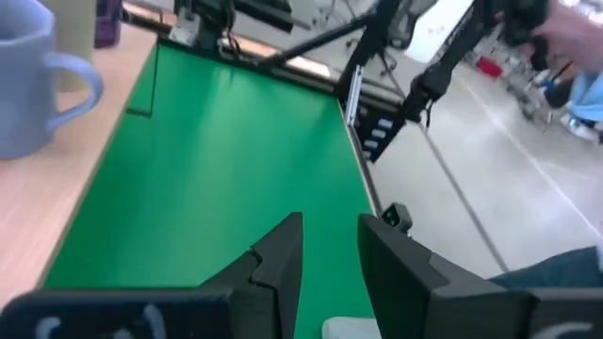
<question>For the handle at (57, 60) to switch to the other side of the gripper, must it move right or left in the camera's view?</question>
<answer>right</answer>
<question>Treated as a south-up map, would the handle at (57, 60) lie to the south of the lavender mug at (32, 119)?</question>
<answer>yes</answer>
